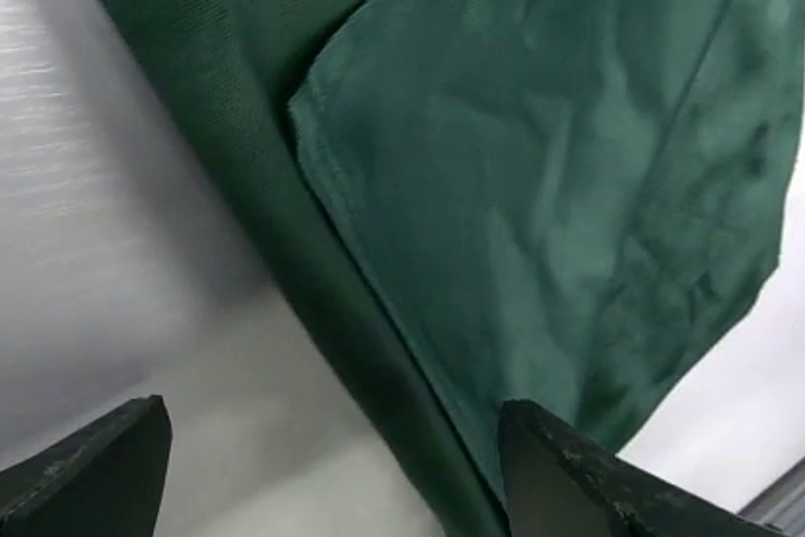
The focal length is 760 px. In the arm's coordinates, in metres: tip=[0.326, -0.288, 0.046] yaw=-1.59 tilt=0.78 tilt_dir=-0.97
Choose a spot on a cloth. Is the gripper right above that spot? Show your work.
Cloth: pixel (228, 24)
Going straight down, the gripper lands at: (245, 354)
Gap right in the picture ≈ -0.004 m
Gap up in the picture ≈ 0.070 m
Picture right, in the arm's axes = (cos(yaw), sin(yaw)) = (cos(-1.59), sin(-1.59)) = (-0.019, -1.000)
Picture up, in the arm's axes = (-sin(yaw), cos(yaw)) = (1.000, -0.019)
Move = gap right × picture right + gap up × picture up = -0.004 × (-0.019, -1.000) + 0.070 × (1.000, -0.019) = (0.070, 0.003) m
Goal = tip + move = (0.326, -0.288) + (0.070, 0.003) = (0.396, -0.285) m
Distance to move = √(0.070² + 0.003²) = 0.070 m
Lined up (within 0.02 m)? 0.070 ≥ 0.02, so no
